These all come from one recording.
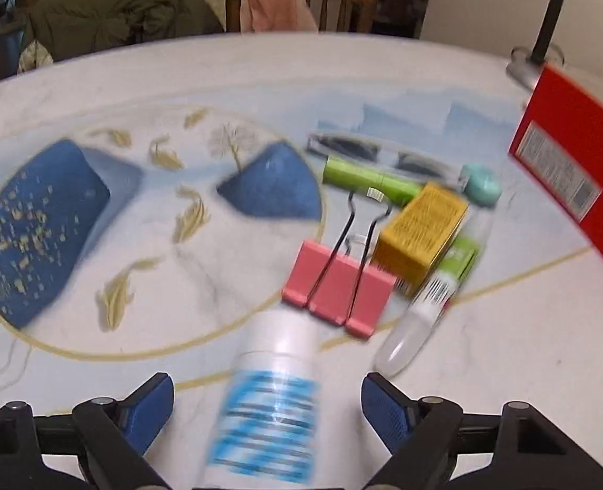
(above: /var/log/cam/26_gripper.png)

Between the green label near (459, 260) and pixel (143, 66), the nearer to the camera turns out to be the green label near (459, 260).
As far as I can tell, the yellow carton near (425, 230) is 21.2 cm from the camera.
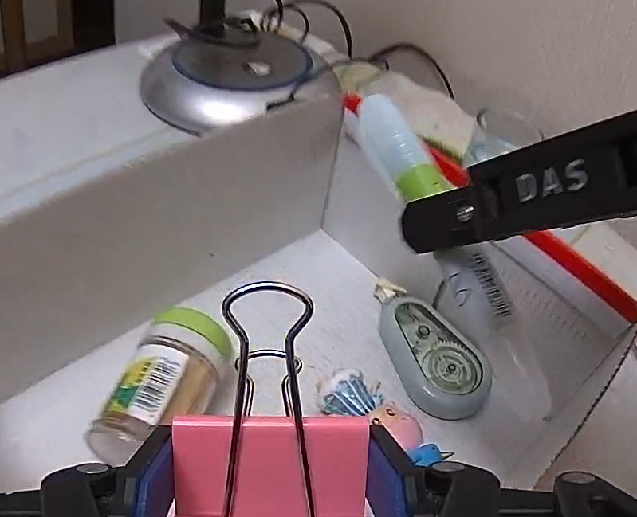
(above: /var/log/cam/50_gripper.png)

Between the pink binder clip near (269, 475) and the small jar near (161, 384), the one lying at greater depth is the small jar.
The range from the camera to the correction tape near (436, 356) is 33.4 cm.
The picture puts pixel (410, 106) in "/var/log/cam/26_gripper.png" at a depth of 39.7 cm.
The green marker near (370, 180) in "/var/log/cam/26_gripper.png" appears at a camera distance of 26.7 cm.
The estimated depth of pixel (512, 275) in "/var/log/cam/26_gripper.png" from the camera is 24.3 cm.
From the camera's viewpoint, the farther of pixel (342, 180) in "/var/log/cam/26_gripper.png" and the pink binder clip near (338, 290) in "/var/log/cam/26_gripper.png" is pixel (342, 180) in "/var/log/cam/26_gripper.png".
